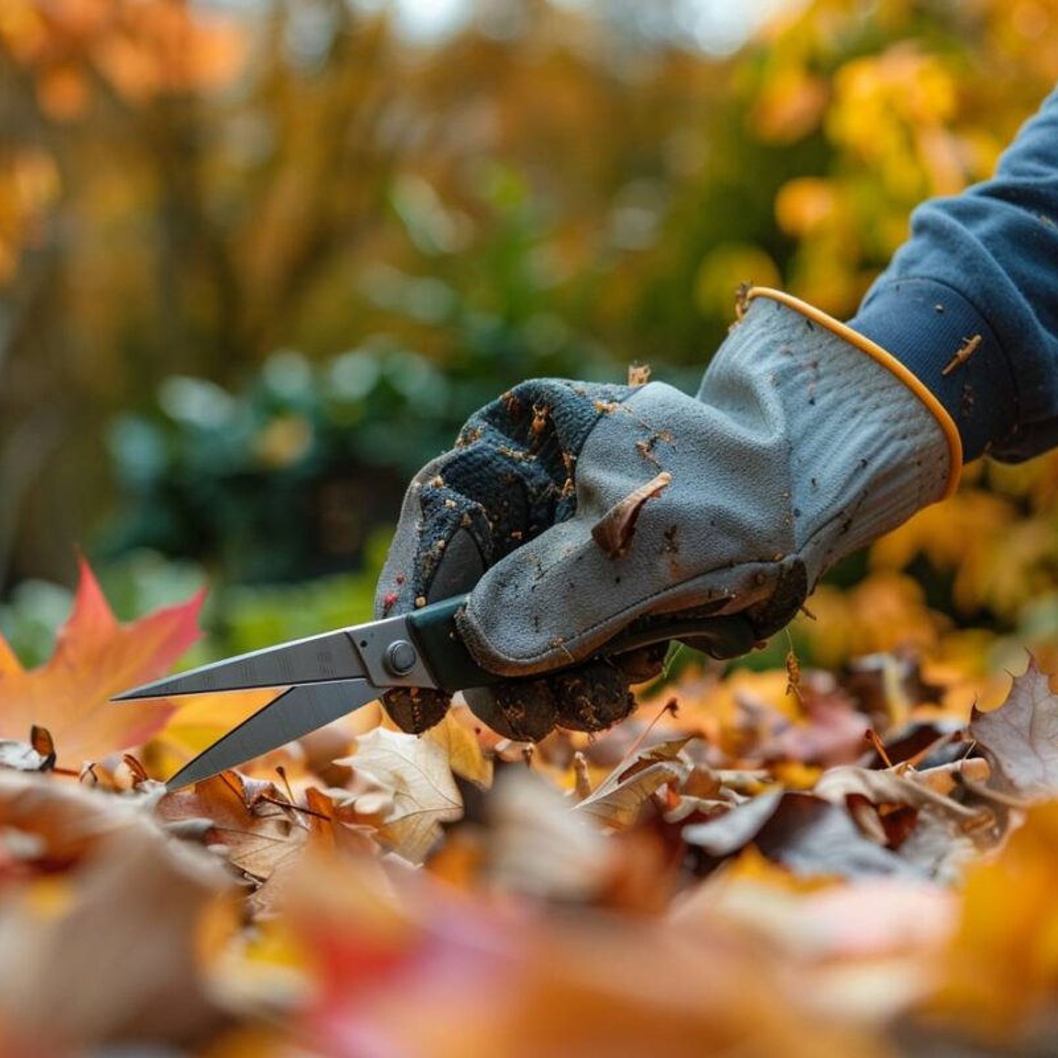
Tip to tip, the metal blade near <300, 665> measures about 9.8 centimetres.
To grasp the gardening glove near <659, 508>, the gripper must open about 9.4 centimetres.
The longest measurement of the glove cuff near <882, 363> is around 8.8 centimetres.
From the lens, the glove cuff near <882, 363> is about 71.8 centimetres away.
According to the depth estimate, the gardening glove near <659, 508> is 68.0 centimetres from the camera.
